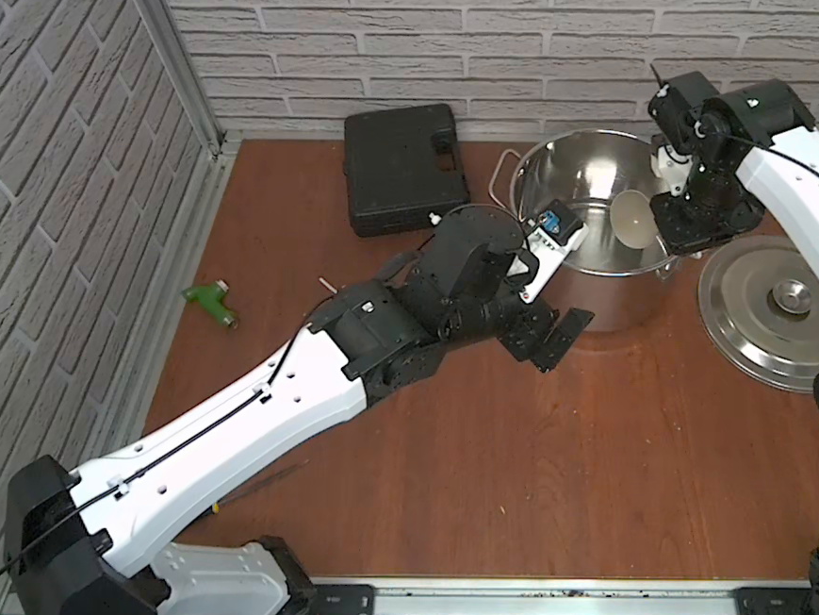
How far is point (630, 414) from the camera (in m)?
0.916
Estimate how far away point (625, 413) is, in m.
0.918
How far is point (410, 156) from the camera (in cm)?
114.3
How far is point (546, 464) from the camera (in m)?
0.873
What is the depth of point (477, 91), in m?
1.194
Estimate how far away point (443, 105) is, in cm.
121.3
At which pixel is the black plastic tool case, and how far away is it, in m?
(389, 155), 1.149 m
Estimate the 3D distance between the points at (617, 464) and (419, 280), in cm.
47.2
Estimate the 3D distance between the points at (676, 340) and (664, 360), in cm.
3.8
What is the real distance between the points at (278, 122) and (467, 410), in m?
0.655
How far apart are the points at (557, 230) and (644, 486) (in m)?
0.432
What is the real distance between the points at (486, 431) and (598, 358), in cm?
18.9
